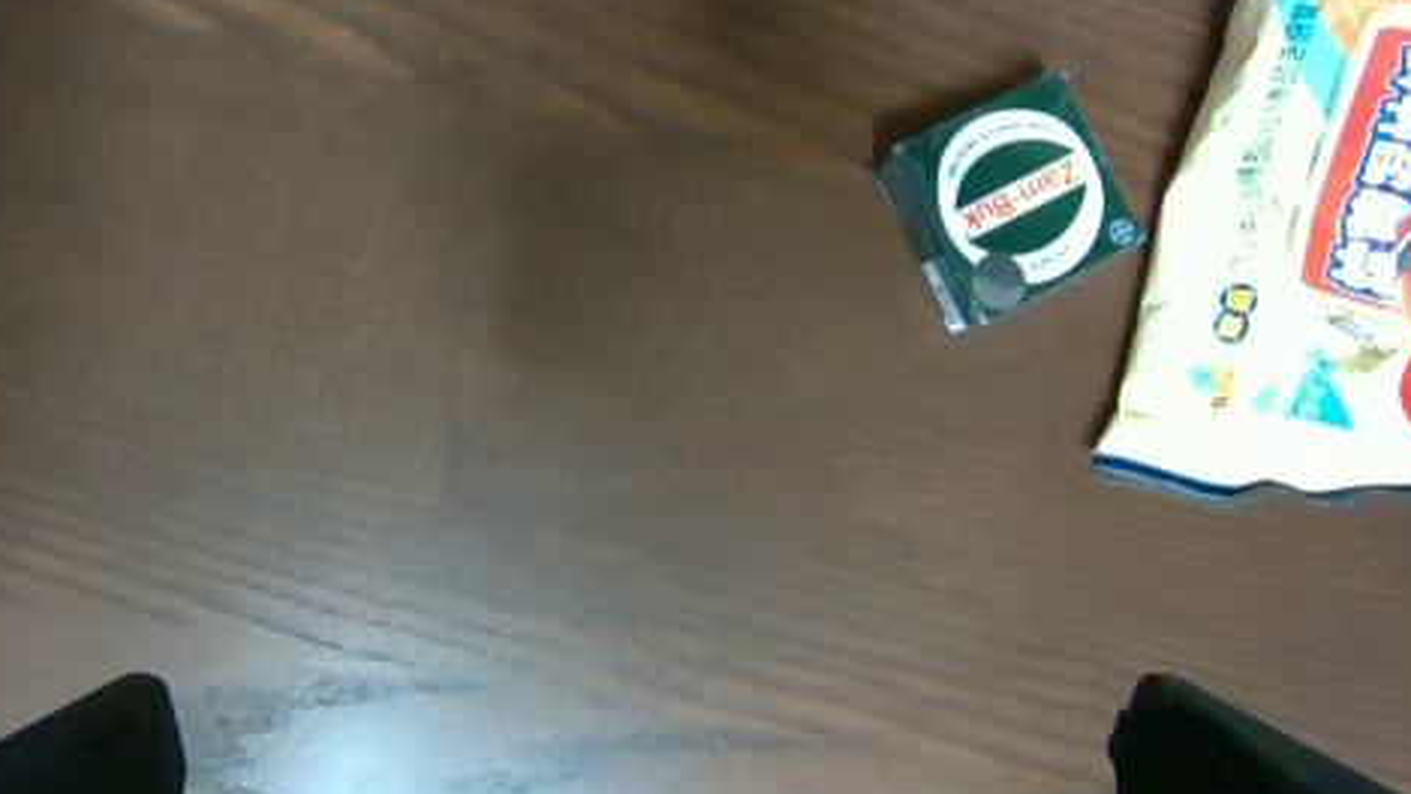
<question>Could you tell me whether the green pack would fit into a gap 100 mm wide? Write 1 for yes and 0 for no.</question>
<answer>1</answer>
